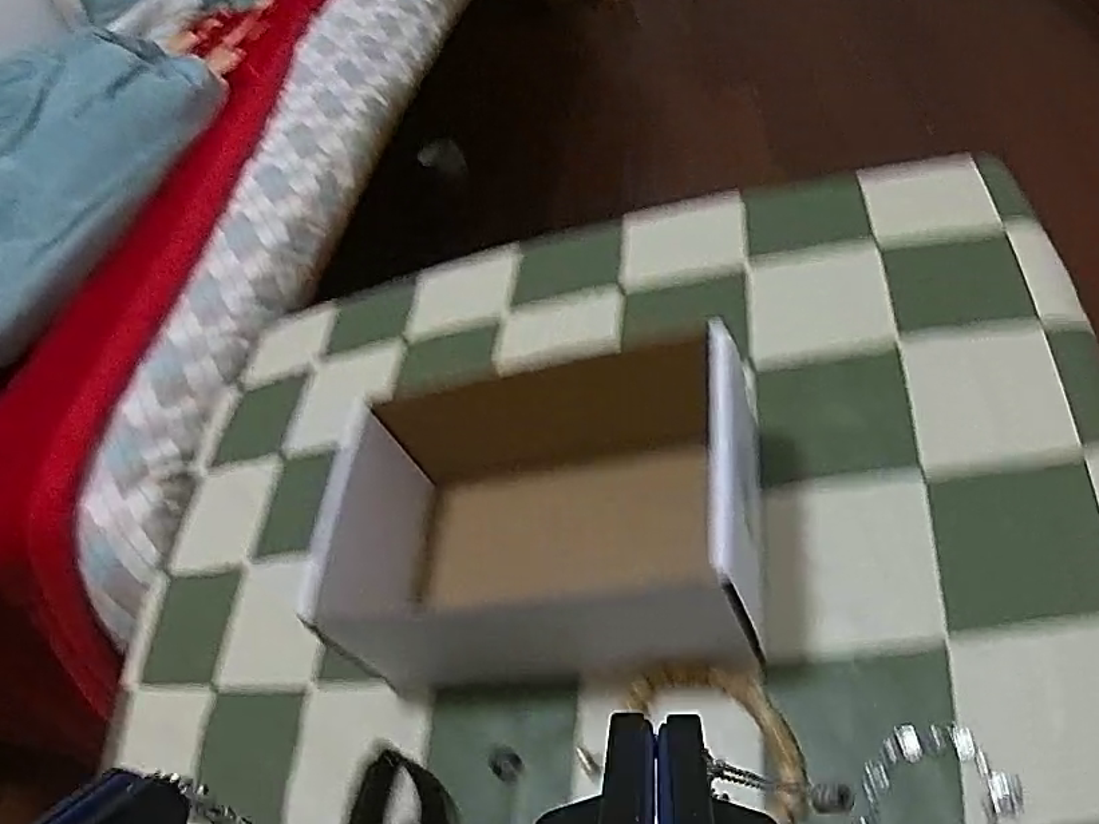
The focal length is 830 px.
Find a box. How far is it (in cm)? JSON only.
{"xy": [565, 519], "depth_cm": 39.3}
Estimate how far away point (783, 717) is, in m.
0.309
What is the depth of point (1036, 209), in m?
1.024
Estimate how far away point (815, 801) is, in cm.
28.9
